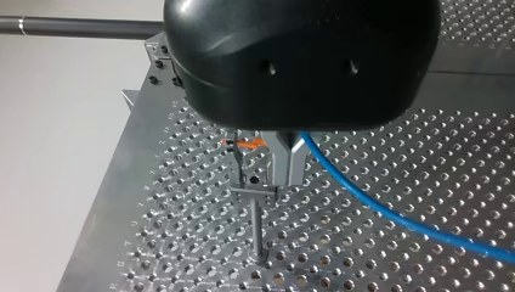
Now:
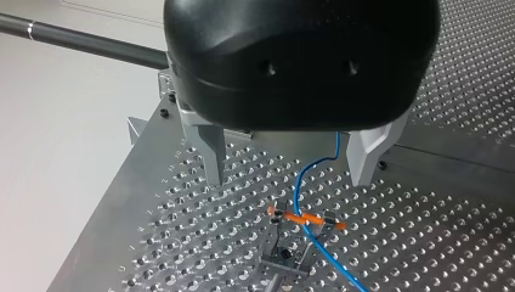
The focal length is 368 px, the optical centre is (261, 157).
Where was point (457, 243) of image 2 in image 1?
[449, 154]
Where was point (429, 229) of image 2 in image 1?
[420, 144]
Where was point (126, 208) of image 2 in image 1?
[131, 172]
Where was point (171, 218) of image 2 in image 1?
[173, 174]
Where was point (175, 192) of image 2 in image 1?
[173, 151]
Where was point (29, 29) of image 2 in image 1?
[21, 25]
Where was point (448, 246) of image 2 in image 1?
[440, 157]
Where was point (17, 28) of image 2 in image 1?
[9, 27]
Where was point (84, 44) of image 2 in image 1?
[72, 29]
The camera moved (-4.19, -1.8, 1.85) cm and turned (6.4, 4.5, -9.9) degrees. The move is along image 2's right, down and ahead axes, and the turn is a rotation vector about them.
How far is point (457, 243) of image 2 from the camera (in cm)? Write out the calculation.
Match in image 1: (449, 154)
Lens distortion: small
With the camera's turn undone = (449, 154) rotated by (-6.4, -4.5, 9.9) degrees = (410, 224)
Shift in x = 410 - 457 = -47 px
Pixels from centre = 410 - 261 = 149 px
Depth = (focal length × move right - pixels from centre × move ahead) / shift = (368 × (-4.19) - 149 × 1.85) / (-47) = (-1541.92 - 275.65) / (-47) = -1817.57 / (-47) = 38.7 cm
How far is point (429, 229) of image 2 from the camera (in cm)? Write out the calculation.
Match in image 1: (420, 144)
Lens distortion: small
With the camera's turn undone = (420, 144) rotated by (-6.4, -4.5, 9.9) degrees = (384, 209)
Shift in x = 384 - 429 = -45 px
Pixels from centre = 384 - 261 = 123 px
Depth = (focal length × move right - pixels from centre × move ahead) / shift = (368 × (-4.19) - 123 × 1.85) / (-45) = (-1541.92 - 227.55) / (-45) = -1769.47 / (-45) = 39.3 cm
